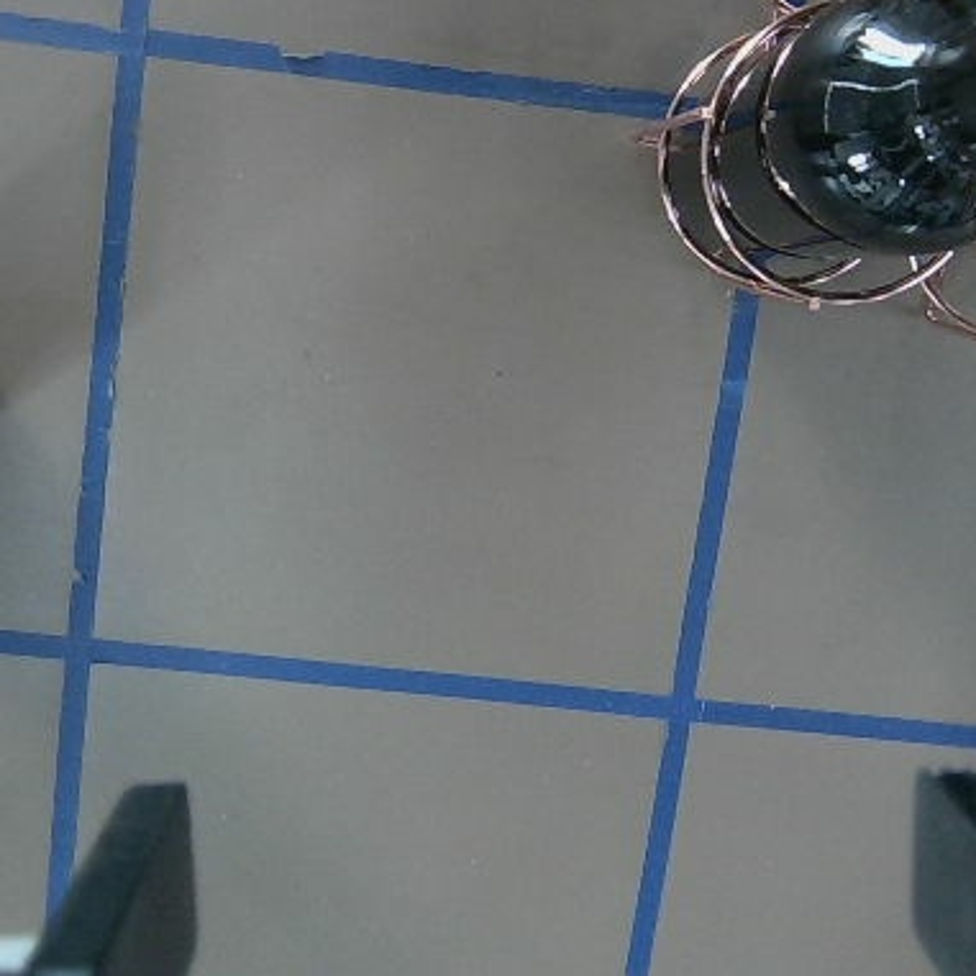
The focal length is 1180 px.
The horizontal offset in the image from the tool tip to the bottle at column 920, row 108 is ninety-three millimetres to the right.
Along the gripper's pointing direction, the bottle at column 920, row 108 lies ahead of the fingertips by one hundred nineteen millimetres.
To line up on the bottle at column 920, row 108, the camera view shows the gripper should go up.
